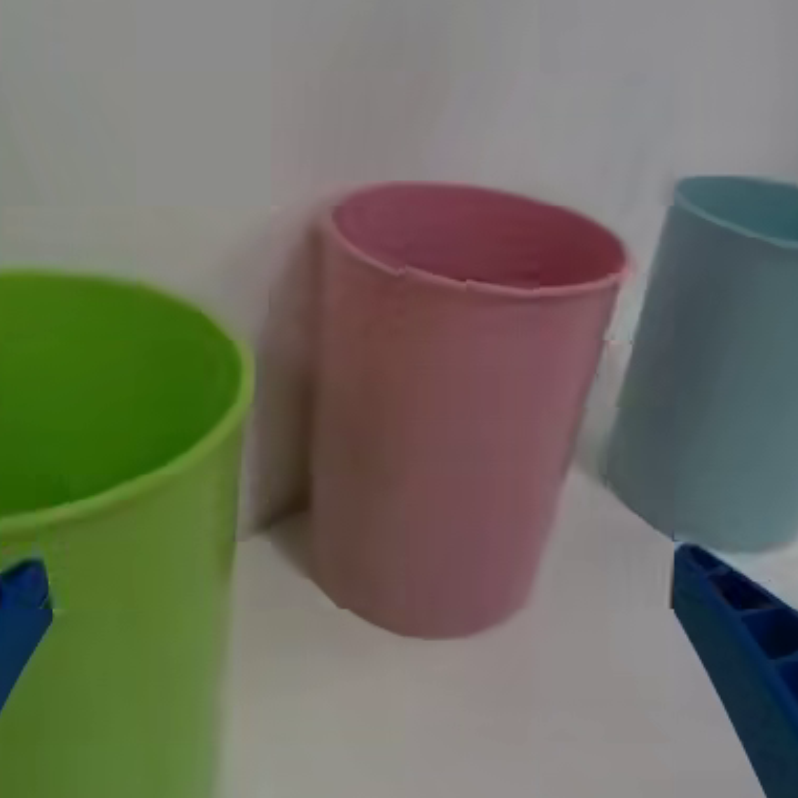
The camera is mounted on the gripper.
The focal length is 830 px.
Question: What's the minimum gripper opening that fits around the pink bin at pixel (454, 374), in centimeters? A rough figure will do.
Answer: Roughly 14 cm.

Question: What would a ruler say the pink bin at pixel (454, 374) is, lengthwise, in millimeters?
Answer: 266 mm, roughly.

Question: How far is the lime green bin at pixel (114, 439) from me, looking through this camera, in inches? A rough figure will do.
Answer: It's roughly 14 in from the lens.

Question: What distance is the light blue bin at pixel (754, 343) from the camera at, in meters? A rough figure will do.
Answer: I'd say 0.50 m.

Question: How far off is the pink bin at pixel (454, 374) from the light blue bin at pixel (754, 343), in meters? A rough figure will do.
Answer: approx 0.23 m

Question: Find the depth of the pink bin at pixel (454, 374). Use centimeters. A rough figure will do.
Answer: About 39 cm.

